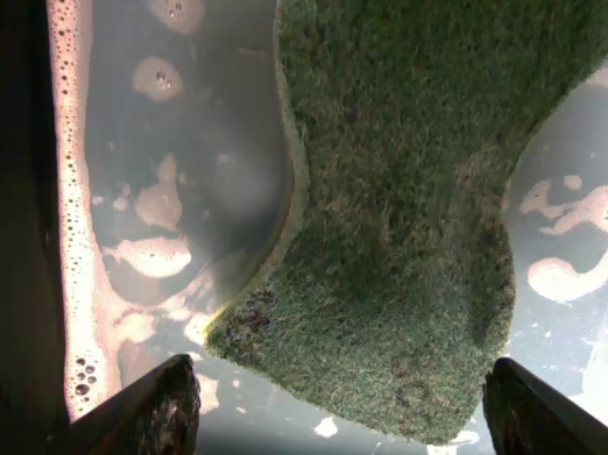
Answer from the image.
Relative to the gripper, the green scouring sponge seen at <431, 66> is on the right.
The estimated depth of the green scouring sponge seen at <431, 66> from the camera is 9 cm.
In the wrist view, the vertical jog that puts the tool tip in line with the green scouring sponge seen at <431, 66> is 6 cm up.
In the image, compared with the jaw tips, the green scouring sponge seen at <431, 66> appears higher.
